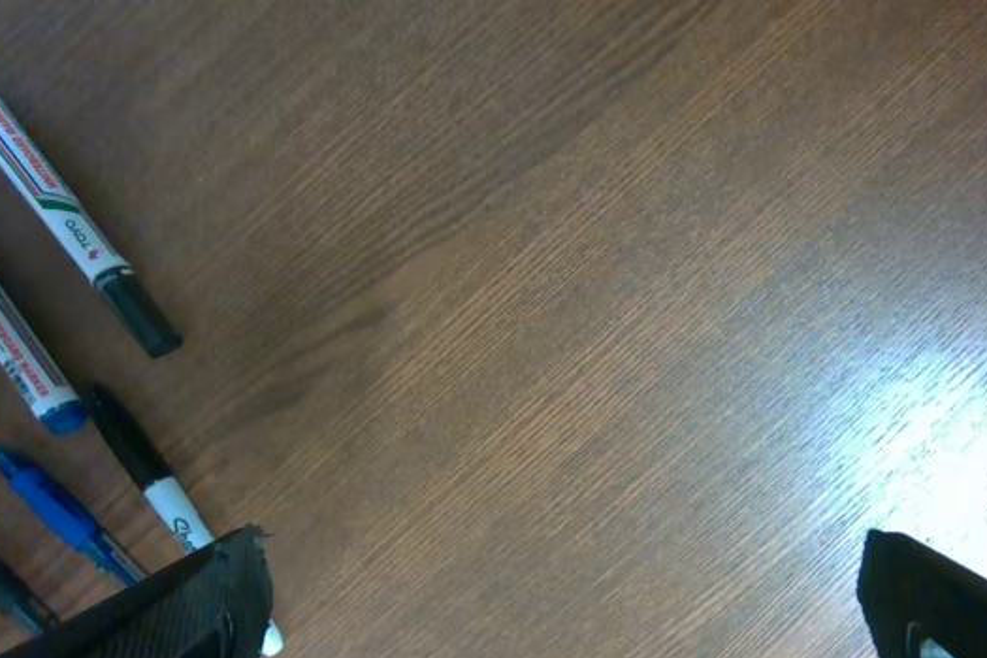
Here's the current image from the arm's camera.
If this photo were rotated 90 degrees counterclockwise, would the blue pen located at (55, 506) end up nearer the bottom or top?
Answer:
bottom
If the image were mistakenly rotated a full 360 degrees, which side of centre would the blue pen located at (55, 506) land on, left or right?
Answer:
left
